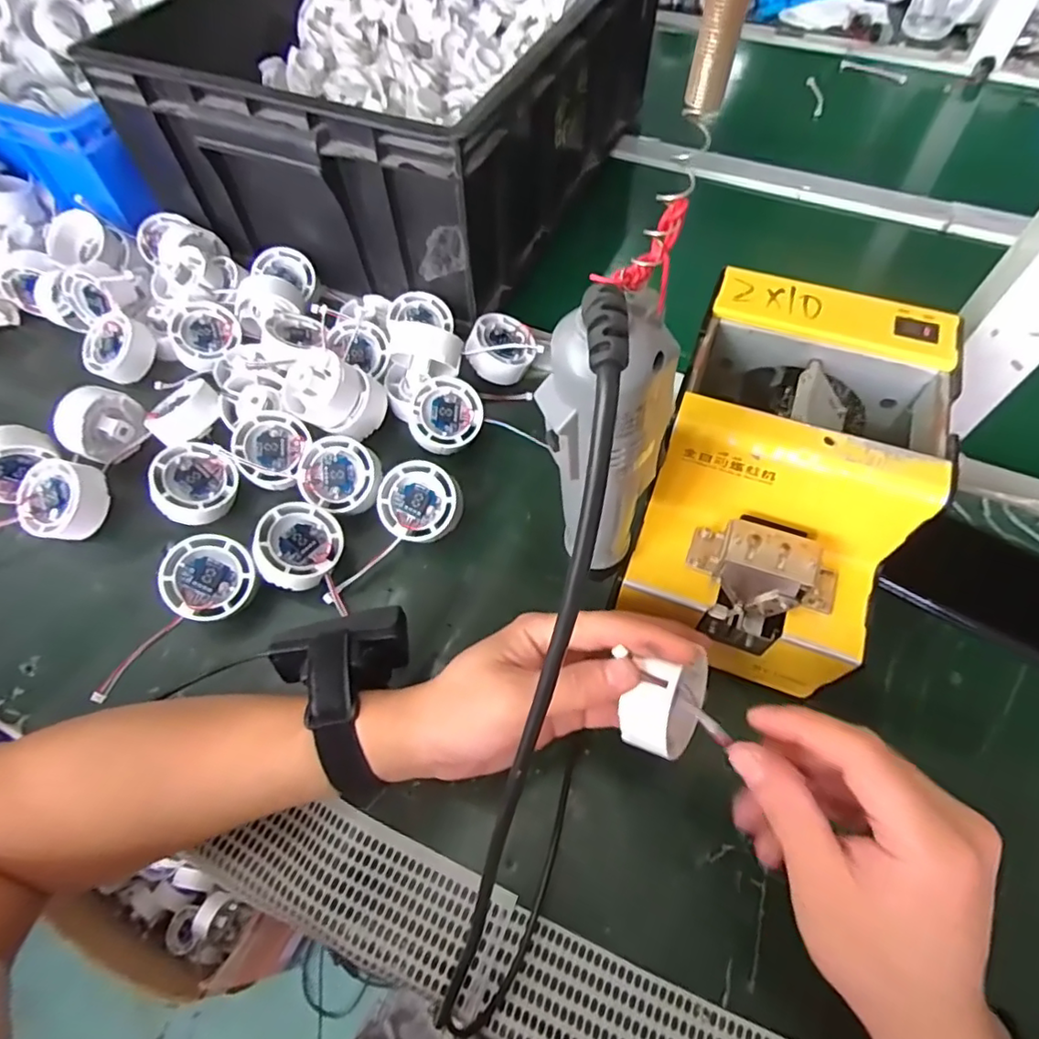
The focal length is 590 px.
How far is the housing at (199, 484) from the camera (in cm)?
41.7
